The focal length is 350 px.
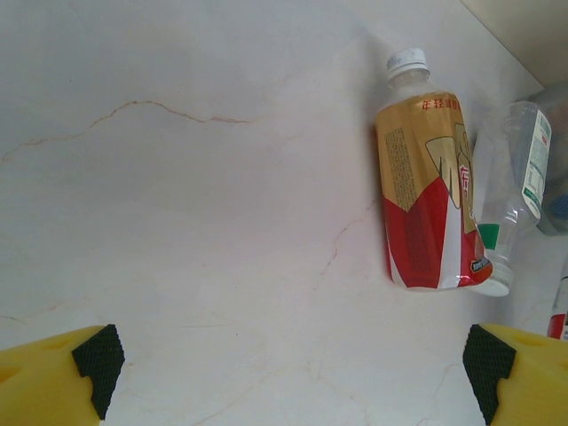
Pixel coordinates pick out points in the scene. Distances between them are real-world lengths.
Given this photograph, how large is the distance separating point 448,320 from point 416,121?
0.19 meters

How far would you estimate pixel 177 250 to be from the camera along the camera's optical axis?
0.594 ft

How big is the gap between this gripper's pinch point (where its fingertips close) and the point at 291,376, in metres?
0.13

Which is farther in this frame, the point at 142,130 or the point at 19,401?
the point at 142,130

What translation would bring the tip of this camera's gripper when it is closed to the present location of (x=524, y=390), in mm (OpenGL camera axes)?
(48, -2, 22)

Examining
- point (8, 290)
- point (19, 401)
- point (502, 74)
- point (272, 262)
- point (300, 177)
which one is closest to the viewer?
point (19, 401)

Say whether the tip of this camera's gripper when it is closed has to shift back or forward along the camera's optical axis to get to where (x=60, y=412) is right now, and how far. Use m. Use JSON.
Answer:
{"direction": "back", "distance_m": 0.022}

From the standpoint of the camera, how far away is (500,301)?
0.39 meters

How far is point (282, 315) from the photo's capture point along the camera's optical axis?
0.21 meters

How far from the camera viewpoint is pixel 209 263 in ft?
0.62

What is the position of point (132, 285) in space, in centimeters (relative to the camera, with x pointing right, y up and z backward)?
(-7.2, -3.5, -16.5)

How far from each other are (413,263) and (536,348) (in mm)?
181

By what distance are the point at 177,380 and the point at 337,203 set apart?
0.502ft

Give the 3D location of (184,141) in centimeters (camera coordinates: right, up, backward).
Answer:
(-5.5, 3.9, -19.2)

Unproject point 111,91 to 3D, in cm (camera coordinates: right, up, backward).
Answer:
(-8.7, 6.0, -17.3)

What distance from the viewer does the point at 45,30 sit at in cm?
16.0

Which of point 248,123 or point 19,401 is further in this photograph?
point 248,123

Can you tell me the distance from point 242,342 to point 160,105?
5.41 inches

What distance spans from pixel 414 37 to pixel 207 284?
1.084ft

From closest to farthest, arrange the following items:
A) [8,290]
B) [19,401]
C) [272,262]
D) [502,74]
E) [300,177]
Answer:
[19,401]
[8,290]
[272,262]
[300,177]
[502,74]

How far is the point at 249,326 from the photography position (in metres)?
0.20

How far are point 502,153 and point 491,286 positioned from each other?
14.1 centimetres

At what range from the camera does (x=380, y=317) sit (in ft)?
0.86

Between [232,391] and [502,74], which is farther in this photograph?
[502,74]

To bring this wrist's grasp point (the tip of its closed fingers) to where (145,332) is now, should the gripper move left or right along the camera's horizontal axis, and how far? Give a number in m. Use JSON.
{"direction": "left", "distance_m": 0.068}

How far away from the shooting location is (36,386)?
6.5 cm

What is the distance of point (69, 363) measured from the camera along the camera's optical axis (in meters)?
0.07
